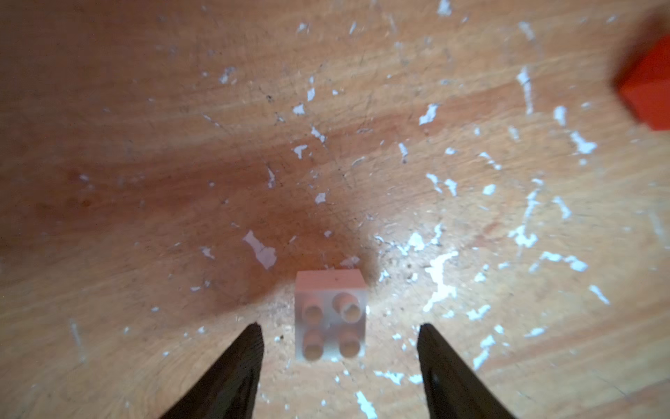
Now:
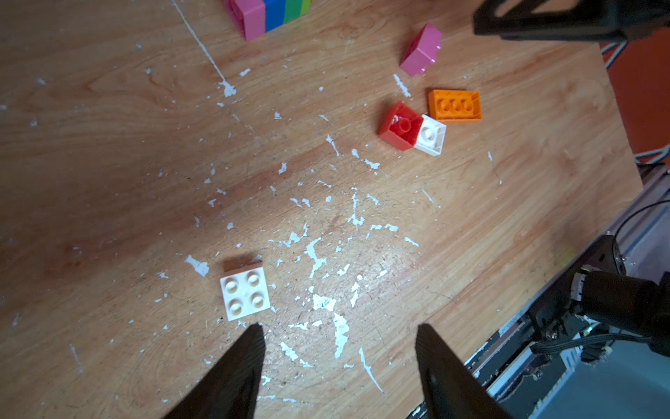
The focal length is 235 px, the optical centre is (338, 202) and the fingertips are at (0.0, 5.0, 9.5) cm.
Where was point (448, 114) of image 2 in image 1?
out of view
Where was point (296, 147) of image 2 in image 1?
[460, 79]
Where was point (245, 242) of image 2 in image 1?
[338, 231]
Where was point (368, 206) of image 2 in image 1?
[550, 219]
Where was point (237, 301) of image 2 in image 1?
[317, 333]
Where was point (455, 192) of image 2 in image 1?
out of view
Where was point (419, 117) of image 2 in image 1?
out of view
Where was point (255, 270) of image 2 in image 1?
[350, 292]
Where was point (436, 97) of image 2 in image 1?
out of view
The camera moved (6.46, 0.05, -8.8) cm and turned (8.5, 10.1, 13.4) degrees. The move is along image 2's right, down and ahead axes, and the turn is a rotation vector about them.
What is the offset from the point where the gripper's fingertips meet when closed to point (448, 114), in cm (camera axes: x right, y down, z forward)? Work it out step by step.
Match in image 1: out of view, so can't triangulate
Depth ~ 26.3 cm
Right of the camera ~ 12.3 cm
Down from the camera ~ -9.3 cm
From the fingertips = (right, down, depth) - fingertips = (12.3, -9.3, 26.3) - (0.0, 5.0, 9.5) = (12.3, -14.3, 16.8) cm
If I closed now, would that point be between the fingertips? no
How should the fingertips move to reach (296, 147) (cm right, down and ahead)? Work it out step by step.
Match in image 1: (460, 79)
Lens distortion: small
Without the rotation = (460, 79) rotated by (-8.5, -10.1, -13.4) degrees = (382, 109)
Parallax in x = 382 - 296 = 86 px
Pixels from centre = 382 - 338 = 44 px
Depth = (focal length * move right - pixels from centre * move ahead) / parallax = (235 * 6.46 - 44 * (-8.8)) / 86 = (1518.1 - (-387.2)) / 86 = 1905.3 / 86 = 22.2 cm
Right of the camera ~ -4.0 cm
Down from the camera ~ -4.9 cm
From the fingertips = (right, down, depth) - fingertips = (-4.0, -4.9, 22.2) - (0.0, 5.0, 9.5) = (-4.0, -9.9, 12.7) cm
If I closed now, would that point be between the fingertips? no
